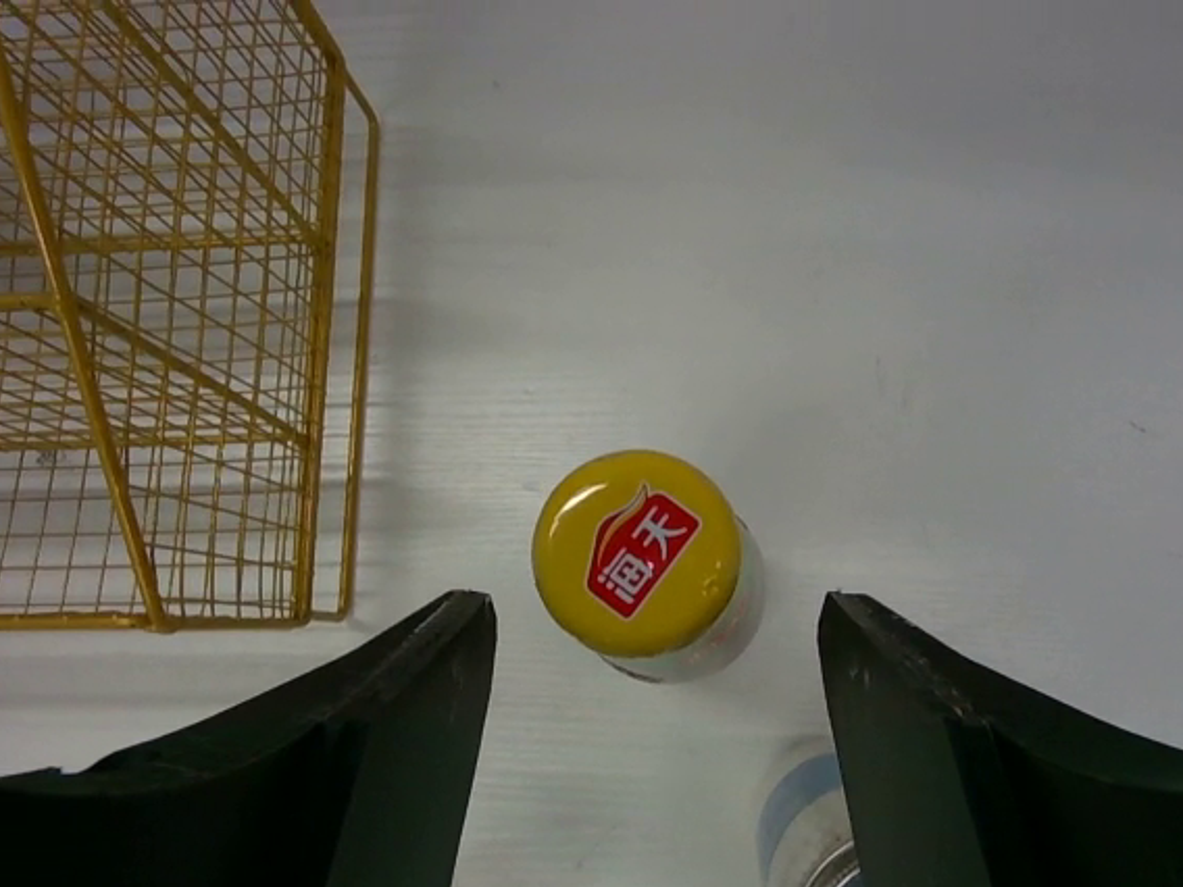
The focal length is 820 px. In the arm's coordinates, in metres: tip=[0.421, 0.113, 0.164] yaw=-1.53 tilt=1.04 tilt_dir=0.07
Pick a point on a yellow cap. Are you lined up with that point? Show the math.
Yellow cap: at (634, 552)
Spot straight below the gripper: (653, 611)
Offset right in the image ≈ -0.001 m
Offset up in the image ≈ 0.007 m
Image right, in the arm's axes = (cos(yaw), sin(yaw)) = (cos(-1.53), sin(-1.53)) = (0.041, -0.999)
Image up, in the arm's axes = (-sin(yaw), cos(yaw)) = (0.999, 0.041)
Move = offset right × image right + offset up × image up = -0.001 × (0.041, -0.999) + 0.007 × (0.999, 0.041) = (0.007, 0.001) m
New position = tip + move = (0.421, 0.113) + (0.007, 0.001) = (0.428, 0.114) m
Distance to move = √(0.007² + 0.001²) = 0.007 m
Lined up (within 0.02 m)? 0.007 < 0.02, so yes
